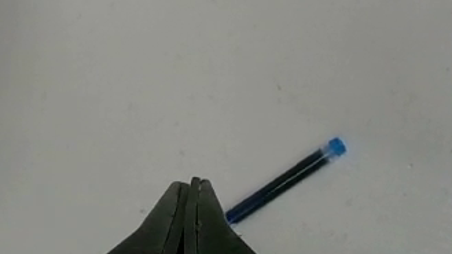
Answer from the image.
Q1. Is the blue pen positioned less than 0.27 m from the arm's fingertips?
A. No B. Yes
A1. B

